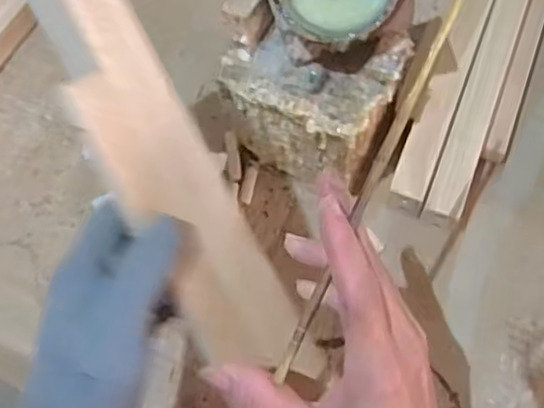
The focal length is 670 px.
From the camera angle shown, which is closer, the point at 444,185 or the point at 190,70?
the point at 444,185

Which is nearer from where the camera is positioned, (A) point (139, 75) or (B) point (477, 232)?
(A) point (139, 75)

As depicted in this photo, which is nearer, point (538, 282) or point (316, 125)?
point (316, 125)

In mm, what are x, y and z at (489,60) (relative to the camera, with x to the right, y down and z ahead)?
(183, -121, 543)

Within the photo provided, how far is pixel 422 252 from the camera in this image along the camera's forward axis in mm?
545

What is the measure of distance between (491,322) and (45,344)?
33.1cm

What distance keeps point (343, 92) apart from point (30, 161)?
0.290 metres

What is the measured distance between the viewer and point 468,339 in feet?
1.703

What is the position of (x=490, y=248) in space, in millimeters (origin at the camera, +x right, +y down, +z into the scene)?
(179, 37, 541)

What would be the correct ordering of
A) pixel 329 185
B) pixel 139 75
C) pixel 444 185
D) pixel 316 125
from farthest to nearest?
pixel 444 185 → pixel 316 125 → pixel 139 75 → pixel 329 185

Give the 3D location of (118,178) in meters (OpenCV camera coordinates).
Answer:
(-0.073, -0.013, 0.340)

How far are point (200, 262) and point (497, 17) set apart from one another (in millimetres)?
365

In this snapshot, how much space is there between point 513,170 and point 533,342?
0.144m

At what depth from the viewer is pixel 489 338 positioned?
517mm

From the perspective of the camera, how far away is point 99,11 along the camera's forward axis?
0.341 metres

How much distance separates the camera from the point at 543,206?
54.9 cm

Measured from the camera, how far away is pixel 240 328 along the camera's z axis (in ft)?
1.222

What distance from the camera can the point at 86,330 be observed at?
0.334 metres

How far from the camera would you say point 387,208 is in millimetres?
553

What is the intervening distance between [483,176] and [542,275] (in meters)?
0.096

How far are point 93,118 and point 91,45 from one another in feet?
0.118

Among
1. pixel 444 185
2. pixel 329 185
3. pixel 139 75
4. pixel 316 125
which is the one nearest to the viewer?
pixel 329 185

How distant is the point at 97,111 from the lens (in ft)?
1.104
